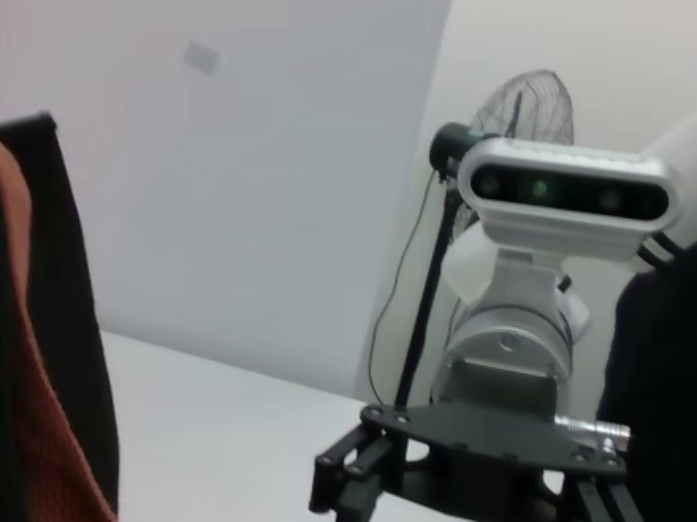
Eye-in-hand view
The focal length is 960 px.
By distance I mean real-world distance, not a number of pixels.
line length the spot at (561,2) to the spot at (251,442): 224 cm.
line length the spot at (566,94) to the spot at (434,323): 74 cm.
line length the spot at (577,73) to the spot at (300,293): 196 cm.
depth offset the spot at (300,293) relative to the spot at (251,442): 23 cm.
distant one of the spot at (561,2), the spot at (111,325): The spot at (561,2).
